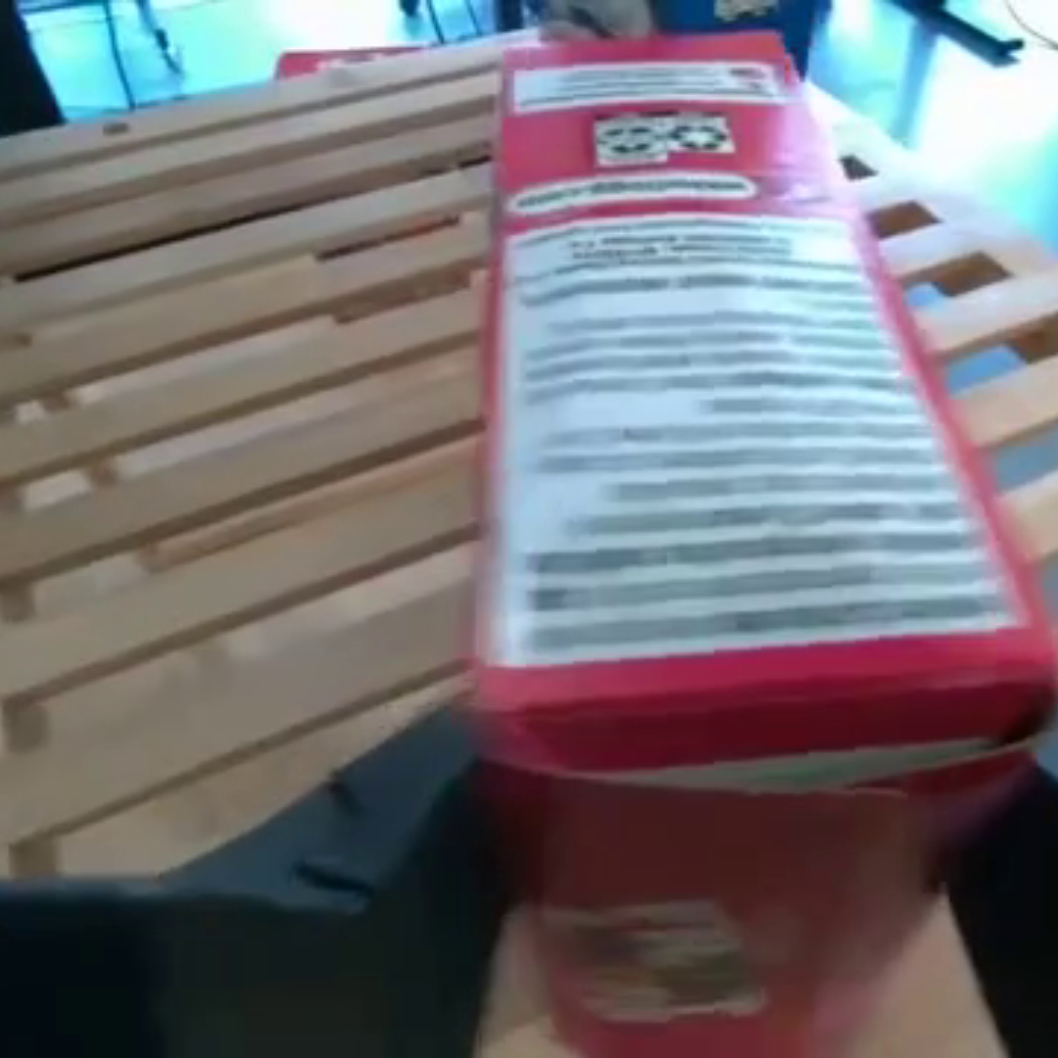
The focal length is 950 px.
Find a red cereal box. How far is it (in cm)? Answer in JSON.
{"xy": [768, 645], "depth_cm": 6.8}
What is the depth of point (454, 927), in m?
0.072
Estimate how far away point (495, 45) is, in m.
0.314
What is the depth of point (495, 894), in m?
0.083
